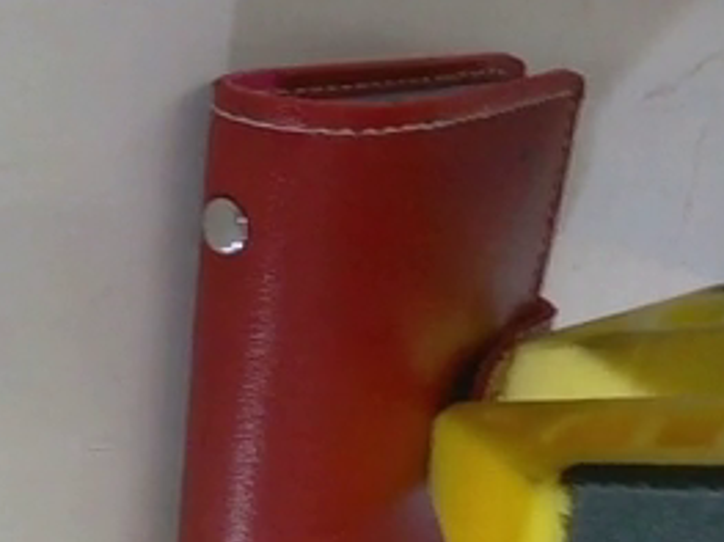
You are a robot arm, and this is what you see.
Does the spot at pixel (502, 246) fall at a range of less than 280 mm from the camera? (yes/no)
Answer:
Yes
How far into the scene is the spot at pixel (163, 254), counting from the camera? (Unit: mm) Roughly is fine. Digits only.
Answer:
134
Does the spot at pixel (108, 45) lie farther from the camera than the spot at pixel (392, 1)? (yes/no)
Answer:
No
How far is the spot at pixel (108, 45) from the spot at pixel (598, 342)? (Unit: mm) Roughly is fine. Digits only.
Answer:
90
Find the depth of the spot at pixel (598, 342). (Unit: mm) Roughly is fine. Digits only.
Answer:
170
